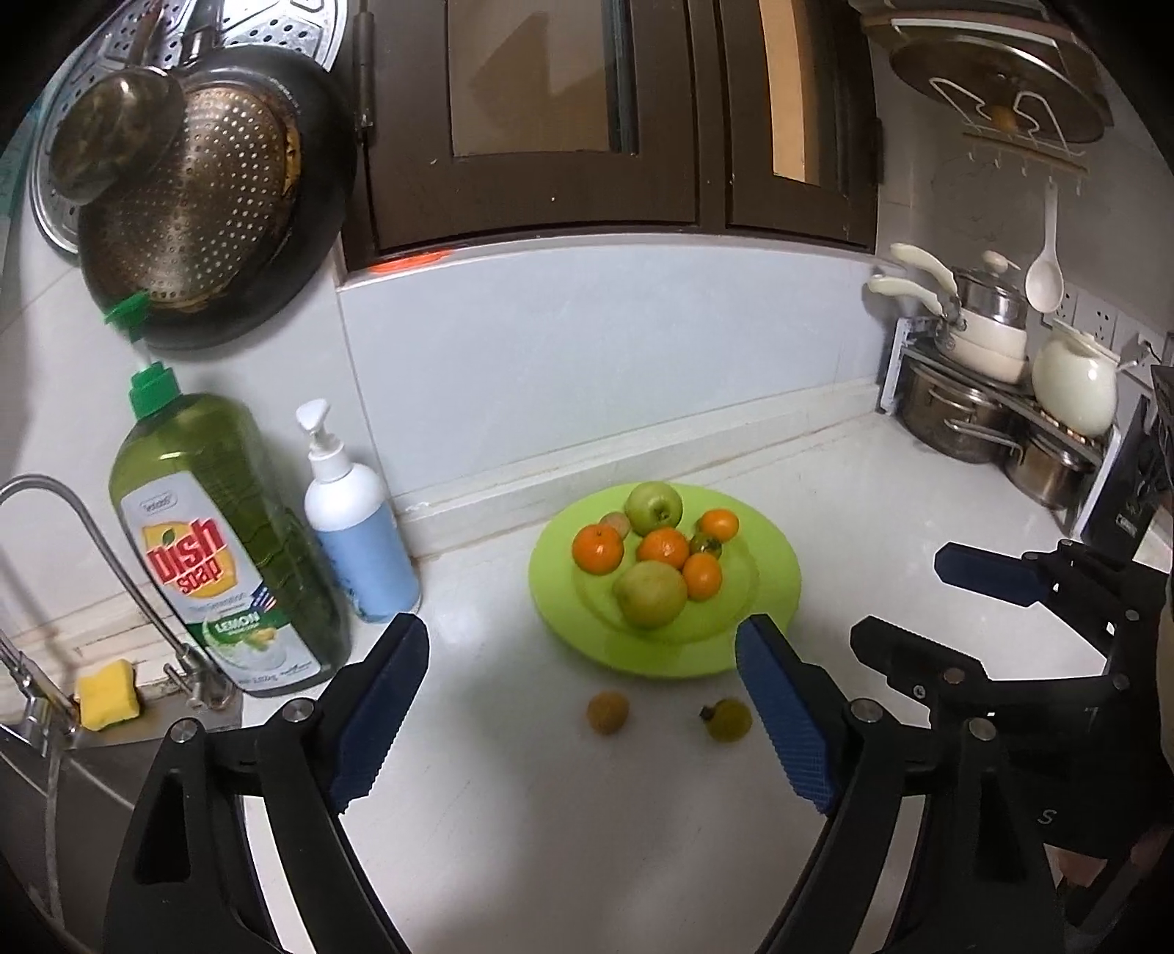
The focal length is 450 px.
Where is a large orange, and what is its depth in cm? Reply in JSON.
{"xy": [666, 544], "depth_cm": 35.1}
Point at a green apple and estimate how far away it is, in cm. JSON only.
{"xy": [654, 505], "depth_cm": 38.6}
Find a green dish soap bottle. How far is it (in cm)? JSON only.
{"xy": [230, 558], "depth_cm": 20.5}
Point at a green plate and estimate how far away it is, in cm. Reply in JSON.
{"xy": [577, 604], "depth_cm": 34.1}
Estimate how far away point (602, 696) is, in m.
0.264
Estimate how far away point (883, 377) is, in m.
0.634
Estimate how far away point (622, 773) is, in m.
0.240
